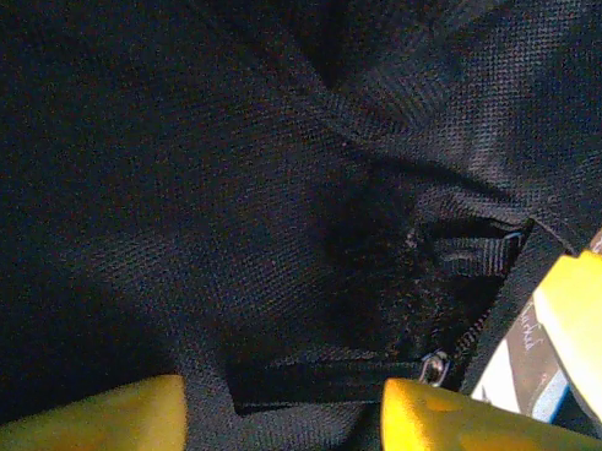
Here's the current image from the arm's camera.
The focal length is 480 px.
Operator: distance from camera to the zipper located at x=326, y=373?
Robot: 101 mm
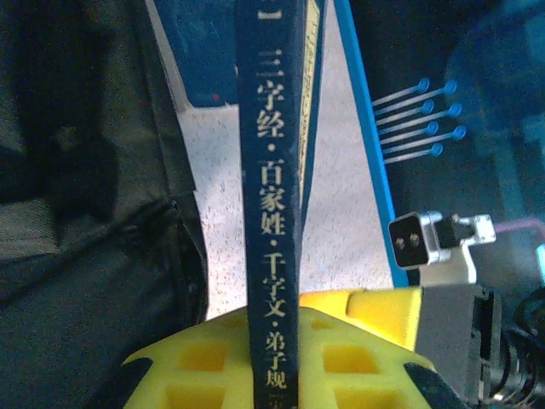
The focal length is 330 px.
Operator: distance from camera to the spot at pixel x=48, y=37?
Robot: 176 mm
